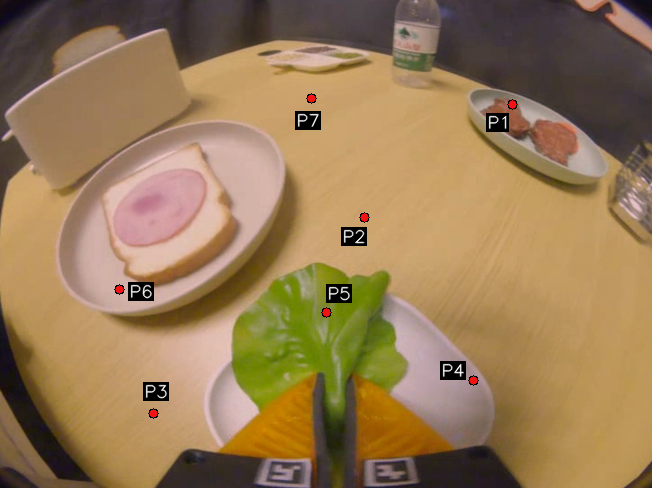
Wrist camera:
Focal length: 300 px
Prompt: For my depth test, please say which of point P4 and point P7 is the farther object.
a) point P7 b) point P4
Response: a

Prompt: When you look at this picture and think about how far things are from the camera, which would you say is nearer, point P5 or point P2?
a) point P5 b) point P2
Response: a

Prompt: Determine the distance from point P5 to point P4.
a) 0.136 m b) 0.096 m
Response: b

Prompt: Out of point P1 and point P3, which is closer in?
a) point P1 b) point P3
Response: b

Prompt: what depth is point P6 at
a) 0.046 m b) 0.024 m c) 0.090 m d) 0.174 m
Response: d

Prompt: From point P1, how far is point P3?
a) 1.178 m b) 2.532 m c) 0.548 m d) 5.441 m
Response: c

